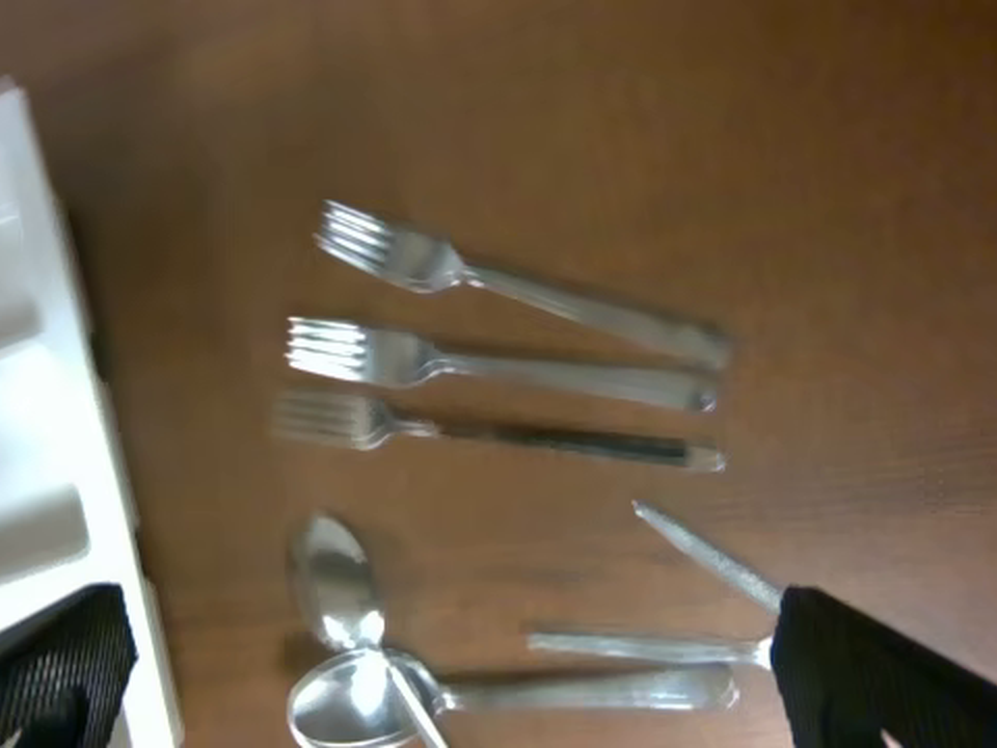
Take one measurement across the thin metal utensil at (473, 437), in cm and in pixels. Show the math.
Actual span ≈ 20.6 cm
Endpoints: (276, 411), (718, 470)
Span in the image = √((718 − 276)² + (470 − 411)²) = 446 px
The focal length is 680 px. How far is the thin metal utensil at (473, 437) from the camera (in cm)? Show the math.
Depth = focal length × actual span ÷ span in the image = 680 × 20.6 ÷ 446 = 31.4 cm
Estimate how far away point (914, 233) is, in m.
0.29
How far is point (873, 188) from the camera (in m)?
0.29
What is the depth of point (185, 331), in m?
0.34
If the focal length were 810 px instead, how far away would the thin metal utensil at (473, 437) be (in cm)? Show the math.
Depth = focal length × actual span ÷ span in the image = 810 × 20.6 ÷ 446 = 37.4 cm
